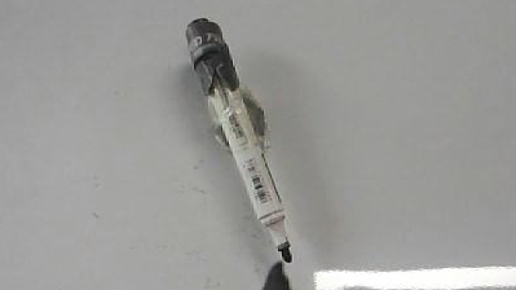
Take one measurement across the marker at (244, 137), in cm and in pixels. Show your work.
Actual size ~ 13.4 cm
Edge pixels: (204, 18), (285, 260)
Size in the image = sqrt((285 - 204)**2 + (260 - 18)**2) = 255 px
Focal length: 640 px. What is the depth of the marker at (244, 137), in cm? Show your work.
Distance = focal length * actual size / size in the image = 640 * 13.4 / 255 = 33.6 cm
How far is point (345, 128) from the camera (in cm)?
35.4
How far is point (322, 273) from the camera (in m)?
0.339
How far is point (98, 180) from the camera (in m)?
0.352
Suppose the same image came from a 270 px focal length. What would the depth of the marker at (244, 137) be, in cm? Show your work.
Distance = focal length * actual size / size in the image = 270 * 13.4 / 255 = 14.2 cm
